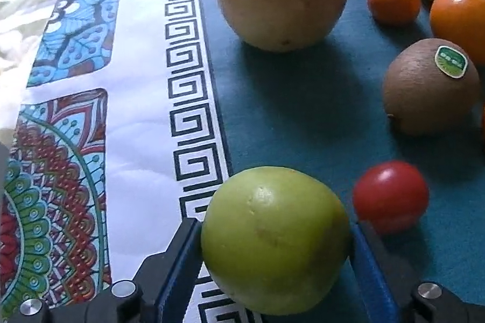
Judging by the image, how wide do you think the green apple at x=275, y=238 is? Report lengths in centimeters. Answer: 4.8
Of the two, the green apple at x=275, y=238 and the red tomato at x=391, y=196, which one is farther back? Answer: red tomato
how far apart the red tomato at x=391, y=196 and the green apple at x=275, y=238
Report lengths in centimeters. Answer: 5.6
